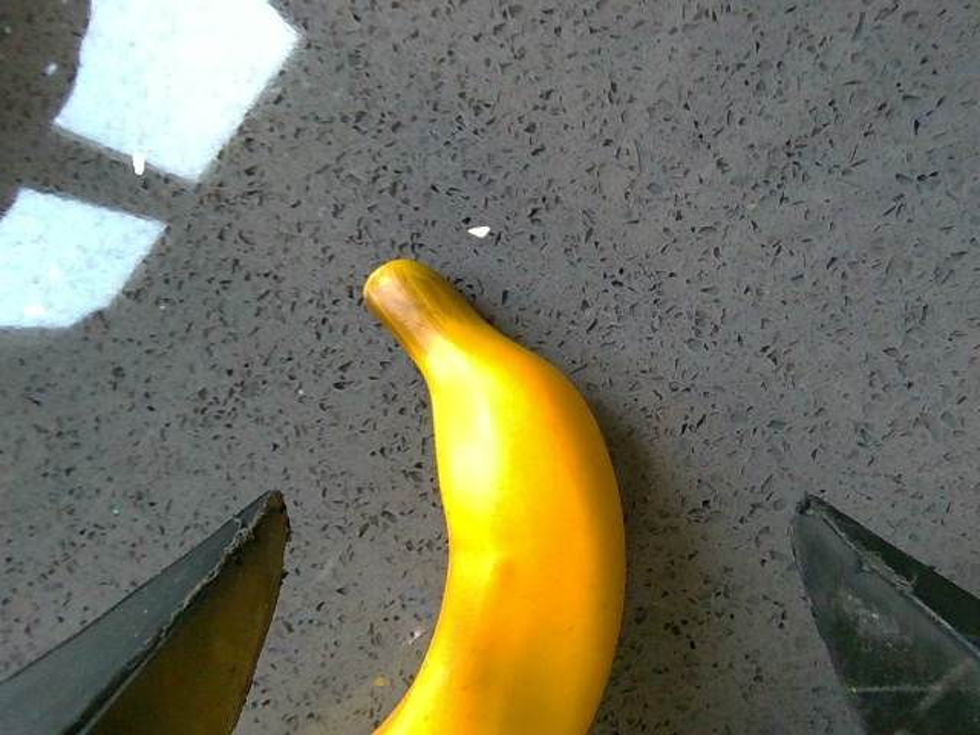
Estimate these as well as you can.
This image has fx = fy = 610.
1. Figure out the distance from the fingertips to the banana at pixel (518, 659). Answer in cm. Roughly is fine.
3 centimetres
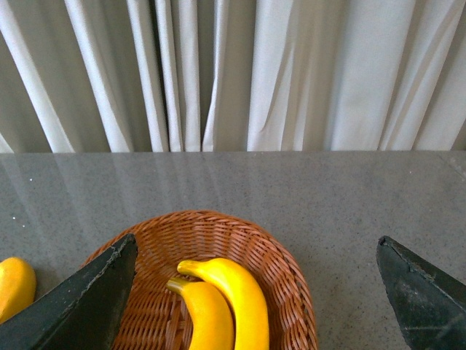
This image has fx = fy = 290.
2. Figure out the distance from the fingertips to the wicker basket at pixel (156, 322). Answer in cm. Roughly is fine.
26 centimetres
